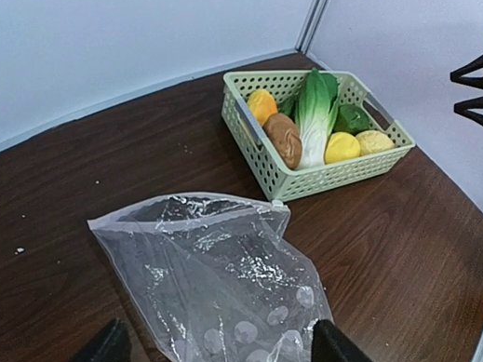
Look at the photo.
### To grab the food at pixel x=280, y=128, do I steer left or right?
right

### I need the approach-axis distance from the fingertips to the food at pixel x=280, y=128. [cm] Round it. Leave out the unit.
33

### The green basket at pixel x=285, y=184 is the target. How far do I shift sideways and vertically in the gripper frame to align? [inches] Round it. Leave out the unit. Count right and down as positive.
(3, 3)

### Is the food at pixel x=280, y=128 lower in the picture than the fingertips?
no

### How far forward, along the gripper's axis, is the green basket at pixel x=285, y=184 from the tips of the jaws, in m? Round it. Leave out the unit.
0.29

